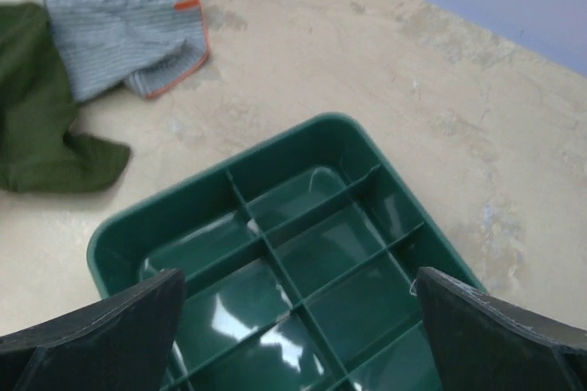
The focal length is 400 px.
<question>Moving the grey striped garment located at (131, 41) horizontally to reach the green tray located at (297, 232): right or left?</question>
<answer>right</answer>
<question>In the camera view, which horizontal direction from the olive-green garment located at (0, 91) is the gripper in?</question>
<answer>right</answer>
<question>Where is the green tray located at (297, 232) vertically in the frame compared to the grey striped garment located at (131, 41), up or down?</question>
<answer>down</answer>
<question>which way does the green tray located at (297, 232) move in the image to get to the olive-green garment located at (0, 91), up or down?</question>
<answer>up</answer>
